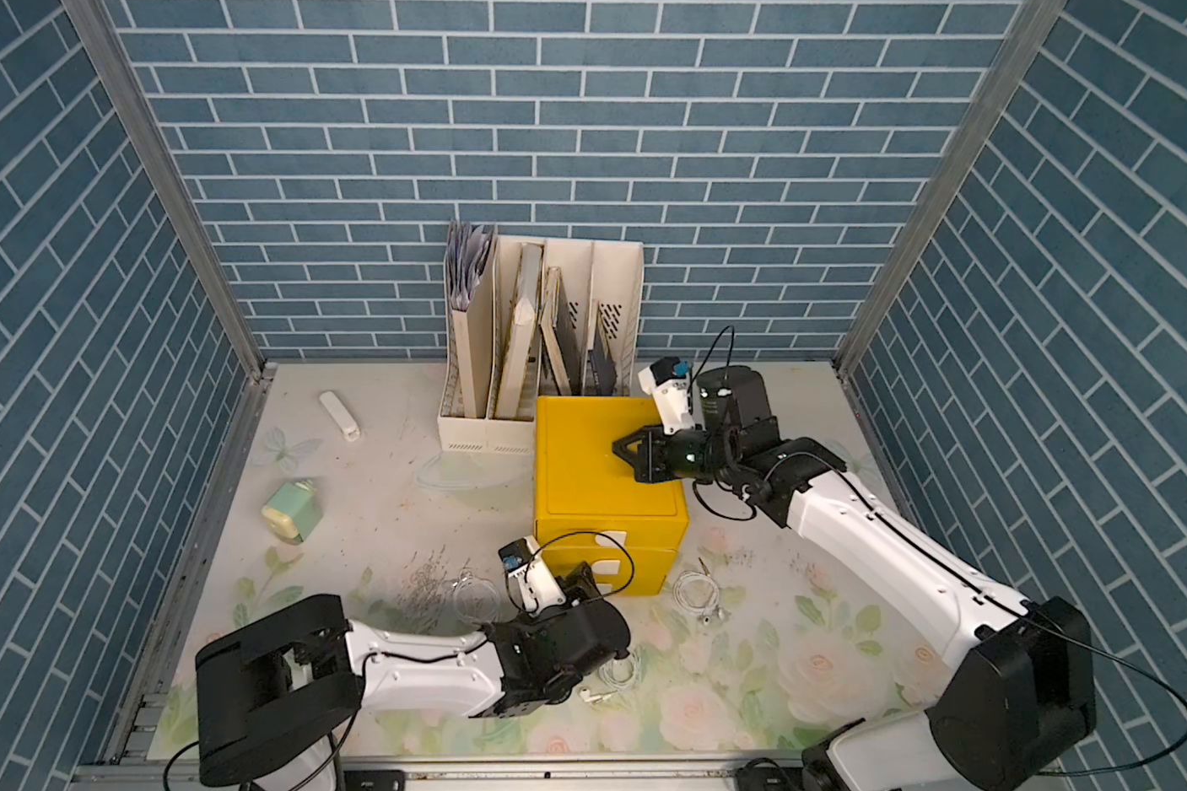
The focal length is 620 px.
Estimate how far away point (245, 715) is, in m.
0.44
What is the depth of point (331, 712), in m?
0.43
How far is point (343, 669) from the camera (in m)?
0.47
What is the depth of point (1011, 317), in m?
0.85
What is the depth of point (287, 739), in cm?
43.0
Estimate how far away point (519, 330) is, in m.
0.95
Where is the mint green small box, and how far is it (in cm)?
(292, 509), 93.7 cm
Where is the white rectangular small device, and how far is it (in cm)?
(349, 429), 109.4 cm
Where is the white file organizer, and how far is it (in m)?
(529, 320), 0.940 m
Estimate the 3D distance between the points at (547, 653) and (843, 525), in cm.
30.8
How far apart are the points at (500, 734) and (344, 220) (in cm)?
81.6
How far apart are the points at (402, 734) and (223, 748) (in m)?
0.42
